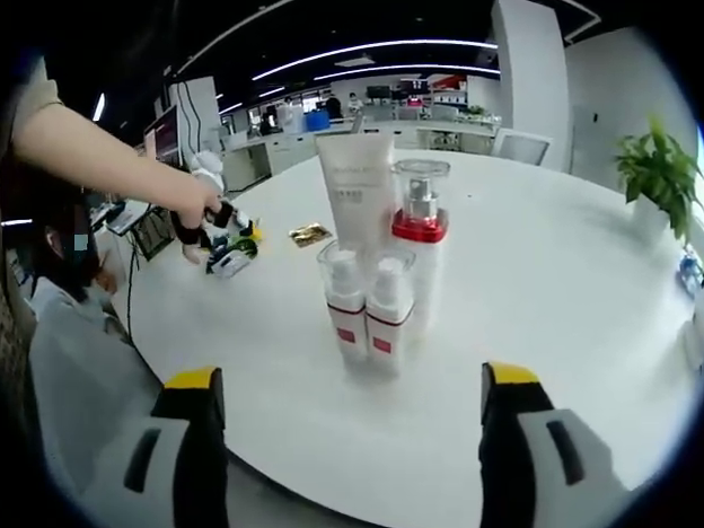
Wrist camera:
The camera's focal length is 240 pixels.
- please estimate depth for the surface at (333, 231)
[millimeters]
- Estimated at 430 millimeters.
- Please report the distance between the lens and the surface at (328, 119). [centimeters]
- Its depth is about 262.3 centimeters.
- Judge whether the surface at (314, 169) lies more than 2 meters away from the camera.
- No
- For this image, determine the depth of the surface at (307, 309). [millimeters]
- The depth is 282 millimeters.
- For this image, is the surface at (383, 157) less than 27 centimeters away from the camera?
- Yes
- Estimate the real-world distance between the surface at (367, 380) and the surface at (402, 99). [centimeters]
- My estimate is 533.7 centimeters.
